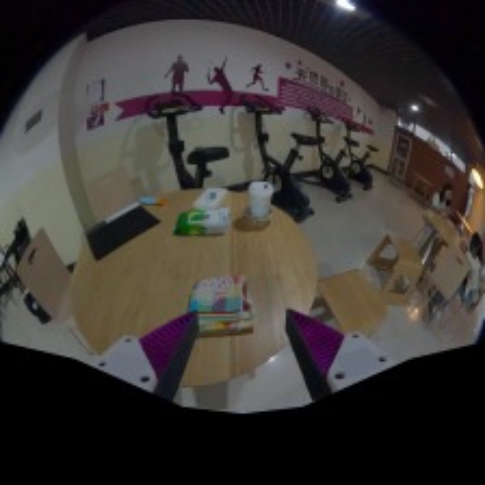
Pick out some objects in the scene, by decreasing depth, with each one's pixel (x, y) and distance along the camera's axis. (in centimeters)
1. black exercise bike: [358, 169]; 362.5 cm
2. black exercise bike: [330, 174]; 293.9 cm
3. black exercise bike: [291, 198]; 232.8 cm
4. black exercise bike: [172, 109]; 126.5 cm
5. wooden chair: [109, 193]; 122.3 cm
6. wooden chair: [356, 304]; 83.1 cm
7. green white wipes pack: [200, 221]; 67.4 cm
8. white paper cup: [260, 193]; 64.6 cm
9. black folder: [105, 239]; 62.4 cm
10. folded colorful cloth: [221, 304]; 40.1 cm

